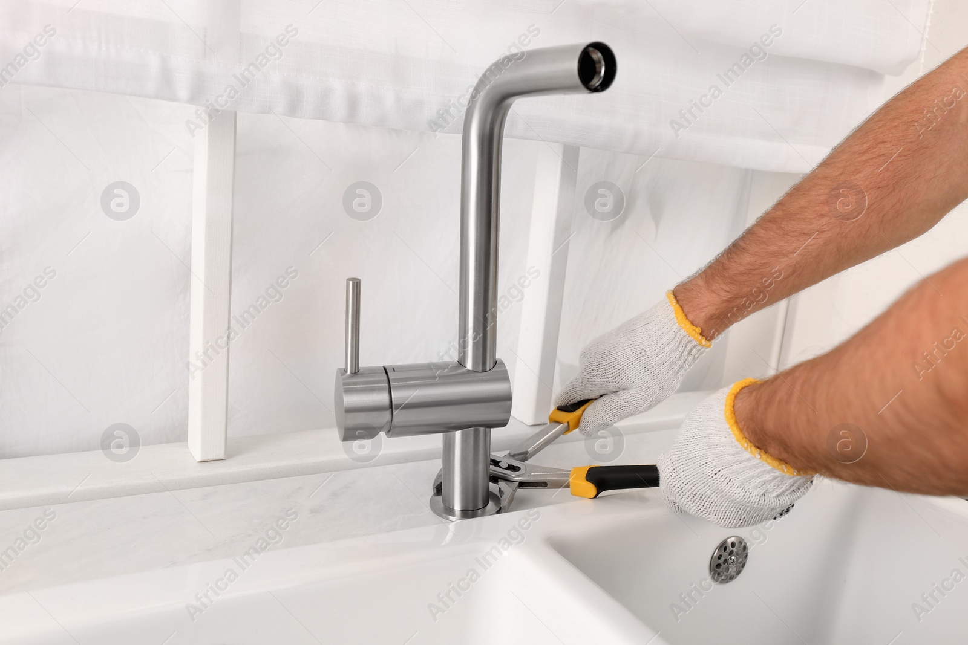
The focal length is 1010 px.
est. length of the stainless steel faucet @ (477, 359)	0.34 metres.
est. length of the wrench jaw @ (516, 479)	0.11 metres.
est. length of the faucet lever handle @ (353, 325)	0.07 metres.
